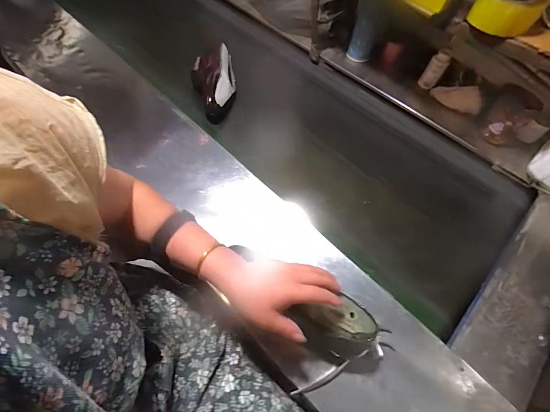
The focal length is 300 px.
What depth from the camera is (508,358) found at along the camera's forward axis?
502 millimetres

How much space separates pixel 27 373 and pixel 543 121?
3.490 feet

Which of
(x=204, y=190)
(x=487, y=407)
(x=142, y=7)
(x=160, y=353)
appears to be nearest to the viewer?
(x=160, y=353)

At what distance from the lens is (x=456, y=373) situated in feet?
1.57

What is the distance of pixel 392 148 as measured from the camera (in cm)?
81.7

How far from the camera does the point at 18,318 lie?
0.579 feet

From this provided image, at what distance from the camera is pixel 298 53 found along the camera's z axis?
1.00 meters

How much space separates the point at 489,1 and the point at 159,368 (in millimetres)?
811

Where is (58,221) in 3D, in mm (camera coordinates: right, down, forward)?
(-152, 11, 208)

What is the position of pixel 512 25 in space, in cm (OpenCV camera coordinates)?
(44.0, -33.5, 55.1)

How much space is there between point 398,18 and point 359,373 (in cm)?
86.2

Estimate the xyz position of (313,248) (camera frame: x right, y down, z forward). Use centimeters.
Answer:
(7.4, 8.3, 57.4)

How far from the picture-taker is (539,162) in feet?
2.25

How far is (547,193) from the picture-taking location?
693mm

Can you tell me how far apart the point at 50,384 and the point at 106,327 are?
0.07 meters

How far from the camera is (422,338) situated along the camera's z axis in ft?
1.65

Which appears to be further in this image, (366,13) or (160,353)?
(366,13)

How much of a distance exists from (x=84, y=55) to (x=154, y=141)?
1.346 ft

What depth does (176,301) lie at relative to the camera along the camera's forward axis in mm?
461

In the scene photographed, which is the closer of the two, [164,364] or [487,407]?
[164,364]

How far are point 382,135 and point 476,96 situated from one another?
277 mm

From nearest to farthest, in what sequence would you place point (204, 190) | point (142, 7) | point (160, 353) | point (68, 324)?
point (68, 324) < point (160, 353) < point (204, 190) < point (142, 7)

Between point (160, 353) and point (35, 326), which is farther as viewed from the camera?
point (160, 353)
